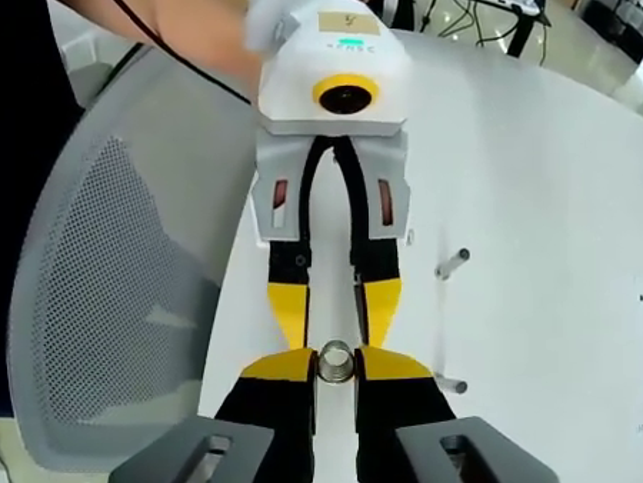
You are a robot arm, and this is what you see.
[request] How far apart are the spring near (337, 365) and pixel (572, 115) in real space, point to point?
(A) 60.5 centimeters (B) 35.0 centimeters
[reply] (A)
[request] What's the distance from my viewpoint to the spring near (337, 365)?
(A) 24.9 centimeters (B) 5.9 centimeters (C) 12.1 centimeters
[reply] (C)
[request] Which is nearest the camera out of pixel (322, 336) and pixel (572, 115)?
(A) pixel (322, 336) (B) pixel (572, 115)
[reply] (A)
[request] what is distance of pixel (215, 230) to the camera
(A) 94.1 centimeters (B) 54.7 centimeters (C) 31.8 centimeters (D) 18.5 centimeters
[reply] (C)
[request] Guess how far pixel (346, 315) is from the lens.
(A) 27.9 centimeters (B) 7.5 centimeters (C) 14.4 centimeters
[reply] (A)
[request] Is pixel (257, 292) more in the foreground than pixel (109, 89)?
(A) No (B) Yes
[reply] (A)
